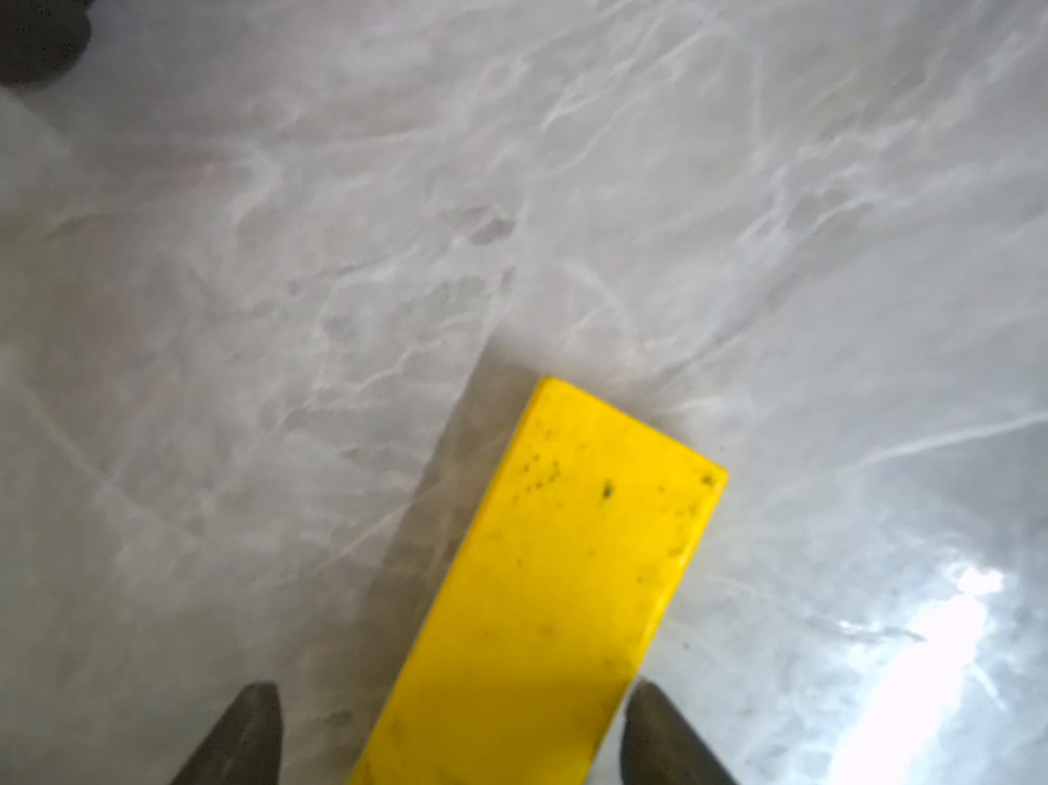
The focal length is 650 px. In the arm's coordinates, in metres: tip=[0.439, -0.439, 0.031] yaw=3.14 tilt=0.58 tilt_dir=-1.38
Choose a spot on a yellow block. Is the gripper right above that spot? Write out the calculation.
Yellow block: pixel (595, 510)
Spot straight below the gripper: (448, 725)
Error right in the picture ≈ 0.022 m
Error up in the picture ≈ 0.030 m
Picture right, in the arm's axes = (cos(yaw), sin(yaw)) = (cos(3.14), sin(3.14)) = (-1.000, 0.002)
Picture up, in the arm's axes = (-sin(yaw), cos(yaw)) = (-0.002, -1.000)
Move = error right * picture right + error up * picture up = 0.022 * (-1.000, 0.002) + 0.030 * (-0.002, -1.000) = (-0.022, -0.030) m
Goal = tip + move = (0.439, -0.439) + (-0.022, -0.030) = (0.417, -0.469) m
Distance to move = sqrt((-0.022)^2 + (-0.030)^2) = 0.037 m
Lined up (within 0.02 m)? 0.037 >= 0.02, so no
